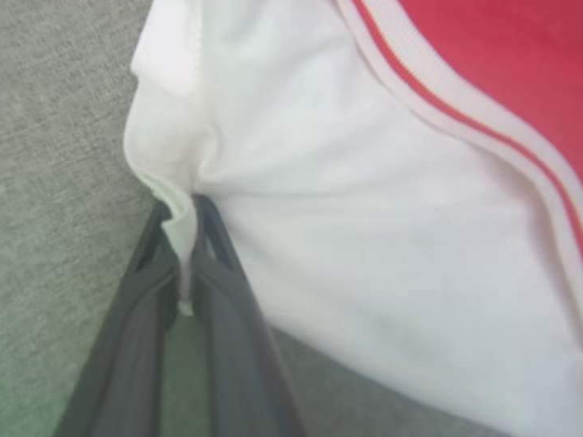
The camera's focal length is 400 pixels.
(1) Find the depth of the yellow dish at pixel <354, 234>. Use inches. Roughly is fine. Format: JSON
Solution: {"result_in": null}
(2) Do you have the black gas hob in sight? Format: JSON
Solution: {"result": false}
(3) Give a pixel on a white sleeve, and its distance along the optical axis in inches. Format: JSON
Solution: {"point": [371, 209], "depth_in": 4}
